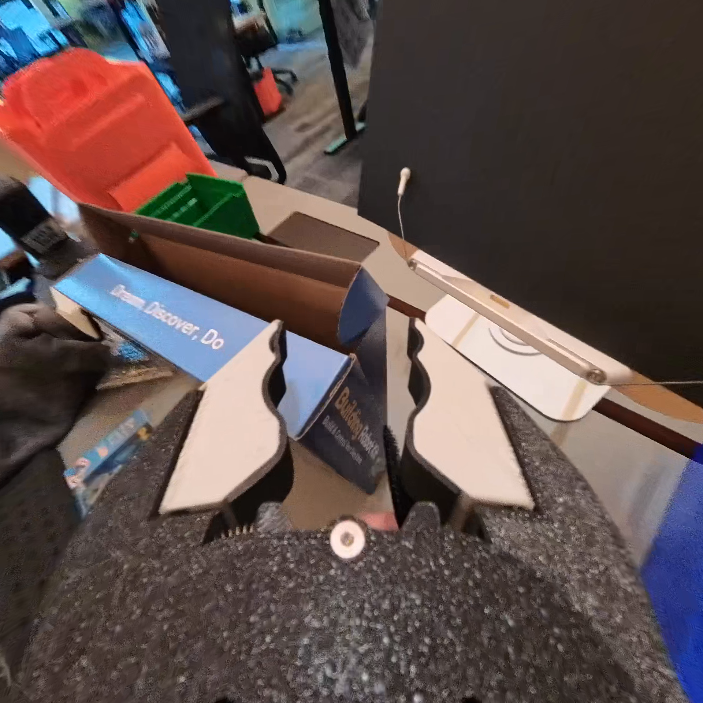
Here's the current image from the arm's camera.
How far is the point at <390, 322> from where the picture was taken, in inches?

The camera is 17.9 inches from the point at <390, 322>.

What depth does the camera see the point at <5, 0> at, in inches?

Estimated at 132.3 inches.

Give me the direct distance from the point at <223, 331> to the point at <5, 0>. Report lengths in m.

6.387 meters

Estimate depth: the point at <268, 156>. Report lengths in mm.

Close to 1171 millimeters.

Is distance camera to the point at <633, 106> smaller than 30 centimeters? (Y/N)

Y

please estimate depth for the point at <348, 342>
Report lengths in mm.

Estimated at 172 millimeters.

